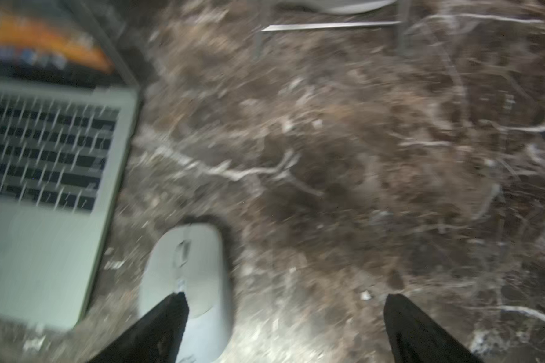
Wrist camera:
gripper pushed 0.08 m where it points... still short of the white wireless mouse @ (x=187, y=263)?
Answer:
no
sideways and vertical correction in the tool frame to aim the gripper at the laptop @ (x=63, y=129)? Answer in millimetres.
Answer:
left 224 mm; up 42 mm
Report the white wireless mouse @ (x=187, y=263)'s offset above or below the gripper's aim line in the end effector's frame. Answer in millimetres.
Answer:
down 36 mm
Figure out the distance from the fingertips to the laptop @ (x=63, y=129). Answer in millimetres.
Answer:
270 mm
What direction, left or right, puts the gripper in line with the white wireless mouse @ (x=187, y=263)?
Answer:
left
